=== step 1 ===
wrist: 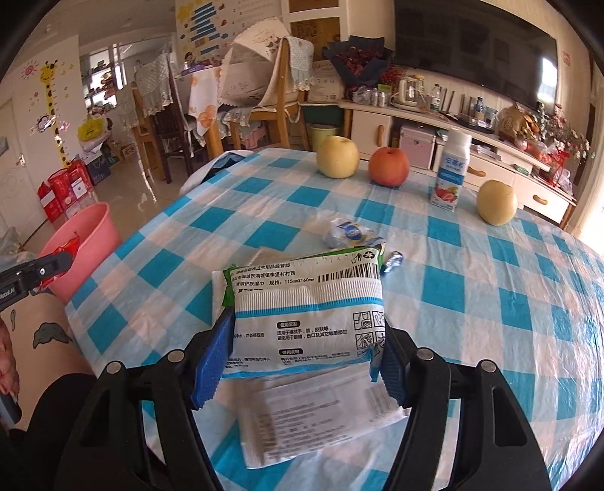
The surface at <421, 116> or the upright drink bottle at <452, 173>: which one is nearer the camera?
the upright drink bottle at <452, 173>
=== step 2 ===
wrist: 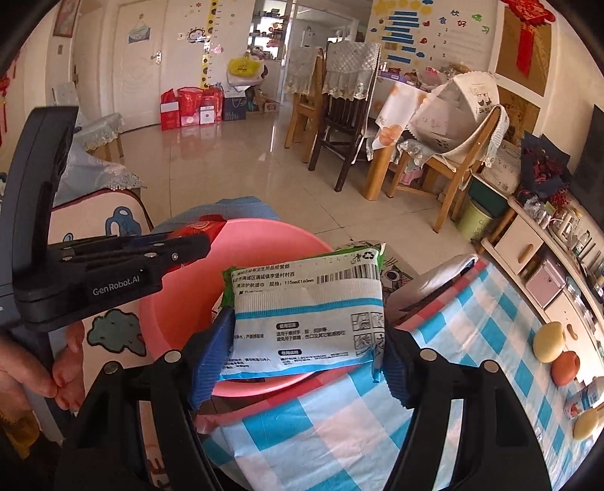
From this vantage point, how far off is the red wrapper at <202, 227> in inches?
6.8 inches.
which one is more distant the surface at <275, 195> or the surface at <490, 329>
It would be the surface at <275, 195>.
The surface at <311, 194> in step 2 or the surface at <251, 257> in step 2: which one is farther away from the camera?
Looks like the surface at <311, 194> in step 2.
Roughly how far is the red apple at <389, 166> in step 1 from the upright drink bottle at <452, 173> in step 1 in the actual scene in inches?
Roughly 4.3 inches.
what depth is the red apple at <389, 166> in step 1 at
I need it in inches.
That's 14.3 inches.
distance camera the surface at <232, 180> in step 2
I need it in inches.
Roughly 55.1 inches from the viewpoint.
